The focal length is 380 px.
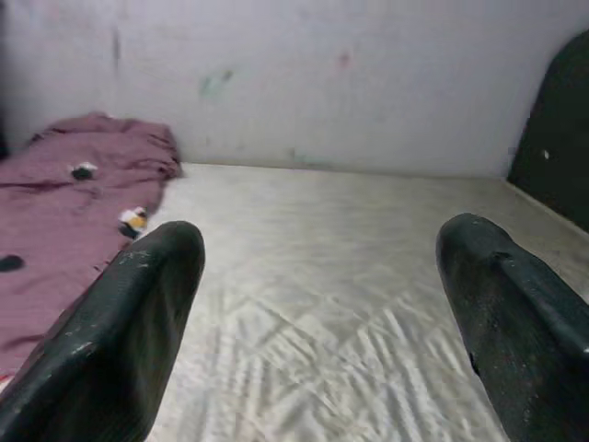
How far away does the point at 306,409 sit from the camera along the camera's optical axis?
0.513 metres

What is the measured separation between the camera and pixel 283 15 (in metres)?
1.119

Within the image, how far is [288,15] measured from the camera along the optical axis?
1.119m

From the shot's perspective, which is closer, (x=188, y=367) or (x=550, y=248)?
(x=188, y=367)

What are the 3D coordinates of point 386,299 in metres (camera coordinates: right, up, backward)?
(0.170, -0.153, -0.732)

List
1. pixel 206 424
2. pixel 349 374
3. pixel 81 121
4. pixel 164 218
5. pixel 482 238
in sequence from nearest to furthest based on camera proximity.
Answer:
pixel 482 238
pixel 206 424
pixel 349 374
pixel 164 218
pixel 81 121

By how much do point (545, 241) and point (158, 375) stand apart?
3.831 feet

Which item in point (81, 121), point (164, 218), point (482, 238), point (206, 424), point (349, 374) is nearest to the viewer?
point (482, 238)

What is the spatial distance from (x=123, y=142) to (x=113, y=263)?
3.880 feet

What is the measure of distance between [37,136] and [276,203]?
2.559ft

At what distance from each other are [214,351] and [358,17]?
1.037m

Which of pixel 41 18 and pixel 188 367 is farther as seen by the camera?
pixel 41 18

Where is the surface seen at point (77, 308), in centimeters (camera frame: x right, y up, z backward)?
(-3.8, -1.5, -6.3)

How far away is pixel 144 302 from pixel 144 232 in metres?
0.866

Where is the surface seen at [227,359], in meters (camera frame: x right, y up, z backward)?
(-0.111, -0.213, -0.576)

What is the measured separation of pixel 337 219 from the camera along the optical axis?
1.002 meters

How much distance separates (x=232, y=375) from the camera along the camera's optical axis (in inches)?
21.72

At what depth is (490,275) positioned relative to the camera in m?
0.075

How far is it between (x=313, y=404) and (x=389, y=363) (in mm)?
148

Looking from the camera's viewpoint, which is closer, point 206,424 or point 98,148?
point 206,424

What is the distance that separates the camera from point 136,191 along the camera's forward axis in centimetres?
97.6

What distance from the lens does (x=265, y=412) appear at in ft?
1.655

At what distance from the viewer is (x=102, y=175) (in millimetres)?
1013
